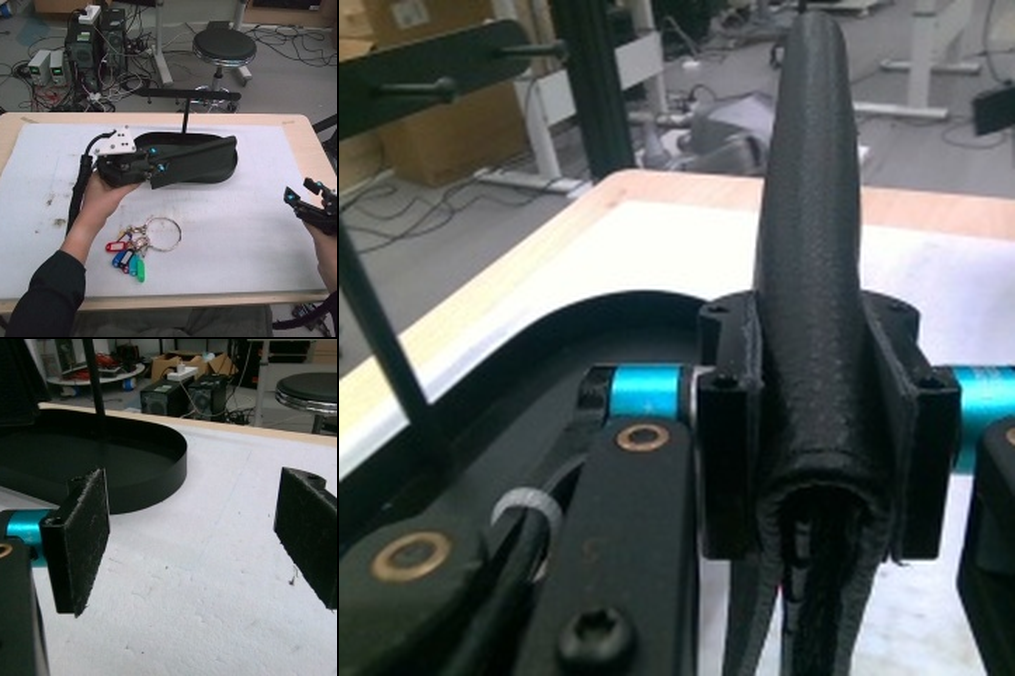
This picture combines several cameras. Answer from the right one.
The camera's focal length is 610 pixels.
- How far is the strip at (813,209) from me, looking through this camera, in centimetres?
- 13.2 cm
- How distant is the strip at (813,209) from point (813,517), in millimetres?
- 73 mm
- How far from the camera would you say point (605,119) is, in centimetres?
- 128.1 cm
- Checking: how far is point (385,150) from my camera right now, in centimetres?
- 255.5 cm
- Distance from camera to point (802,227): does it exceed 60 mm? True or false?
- true
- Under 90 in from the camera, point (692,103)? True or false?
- false
